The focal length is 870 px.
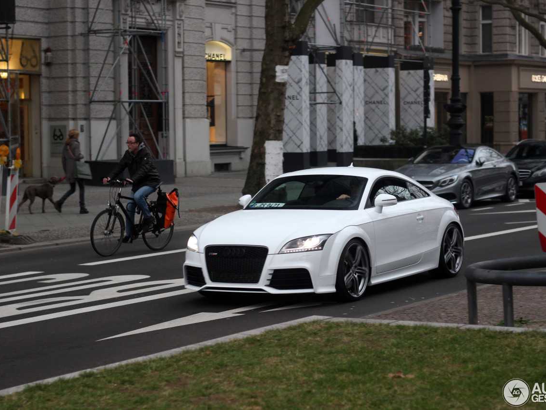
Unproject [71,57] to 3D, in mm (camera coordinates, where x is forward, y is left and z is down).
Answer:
(26217, 6097, -4467)

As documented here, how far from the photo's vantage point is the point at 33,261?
41.8ft

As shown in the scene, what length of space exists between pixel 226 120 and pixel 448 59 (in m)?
15.2

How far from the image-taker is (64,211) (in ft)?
62.4

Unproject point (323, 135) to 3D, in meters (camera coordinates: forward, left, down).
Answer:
(33.14, -1.94, -2.64)

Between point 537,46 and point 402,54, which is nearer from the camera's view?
point 402,54

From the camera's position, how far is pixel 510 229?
15605 mm

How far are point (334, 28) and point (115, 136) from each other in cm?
1102

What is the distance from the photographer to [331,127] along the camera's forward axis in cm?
3496

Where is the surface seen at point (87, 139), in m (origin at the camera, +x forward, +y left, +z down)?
(26.56, 5.69, -2.02)

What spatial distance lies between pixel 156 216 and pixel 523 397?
9226mm

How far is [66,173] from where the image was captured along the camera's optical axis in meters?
18.7

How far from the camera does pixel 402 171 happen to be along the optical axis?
1995cm

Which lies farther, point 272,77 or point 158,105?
point 158,105

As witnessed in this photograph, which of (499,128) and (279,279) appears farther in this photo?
(499,128)

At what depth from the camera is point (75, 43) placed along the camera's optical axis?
26.1 metres

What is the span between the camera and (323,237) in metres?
8.56

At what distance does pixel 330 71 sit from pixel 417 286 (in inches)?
1002

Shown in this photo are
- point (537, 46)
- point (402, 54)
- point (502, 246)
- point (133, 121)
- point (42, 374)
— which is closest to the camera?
point (42, 374)

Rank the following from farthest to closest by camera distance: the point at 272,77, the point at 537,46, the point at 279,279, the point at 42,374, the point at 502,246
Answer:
1. the point at 537,46
2. the point at 272,77
3. the point at 502,246
4. the point at 279,279
5. the point at 42,374

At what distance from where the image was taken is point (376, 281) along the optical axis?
30.4ft

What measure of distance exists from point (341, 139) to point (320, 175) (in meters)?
22.9

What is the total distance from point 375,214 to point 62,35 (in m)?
19.1
